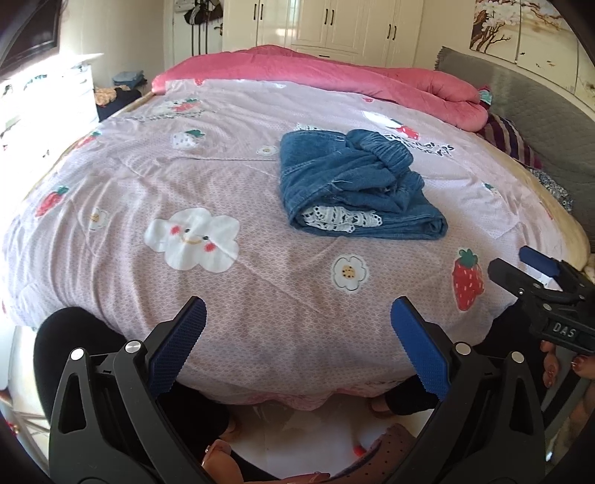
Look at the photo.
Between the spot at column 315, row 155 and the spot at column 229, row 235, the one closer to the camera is the spot at column 229, row 235.
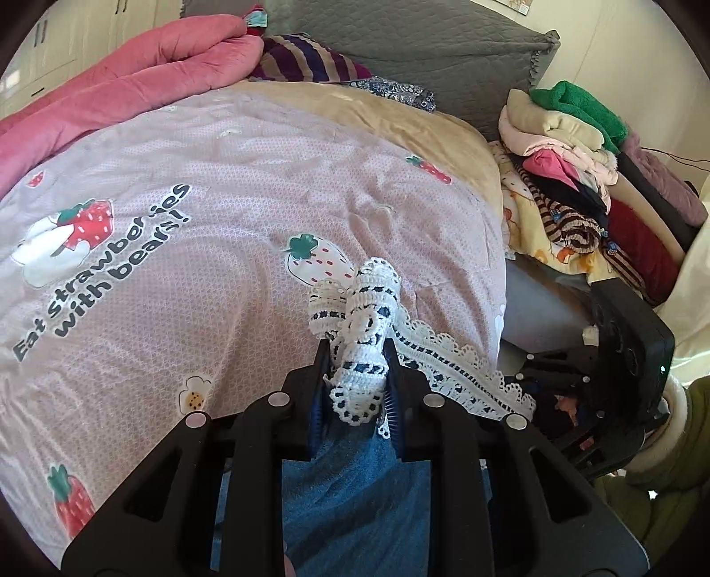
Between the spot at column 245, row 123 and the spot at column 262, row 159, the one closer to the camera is the spot at column 262, row 159.
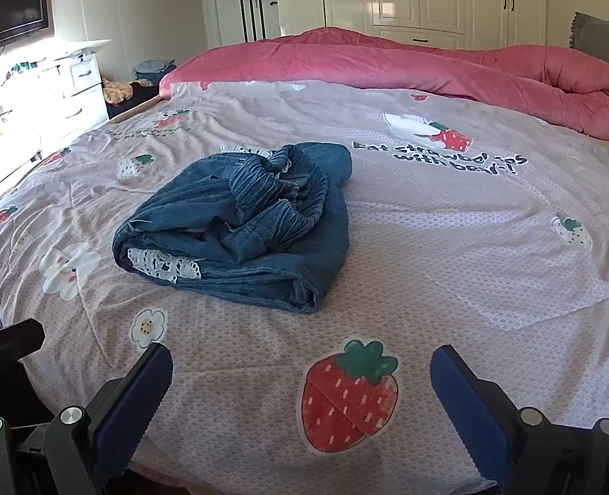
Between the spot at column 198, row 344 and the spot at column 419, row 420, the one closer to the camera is the spot at column 419, row 420.
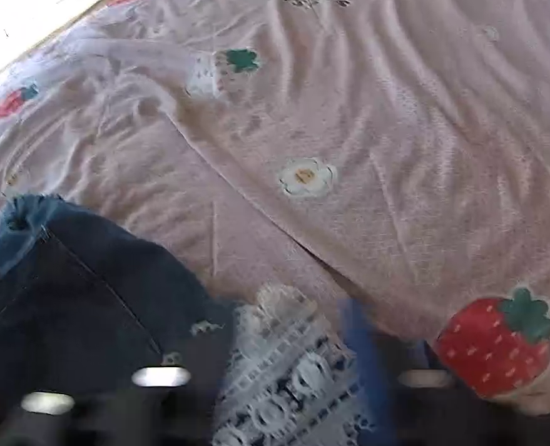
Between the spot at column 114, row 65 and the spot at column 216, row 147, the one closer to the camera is the spot at column 216, row 147.
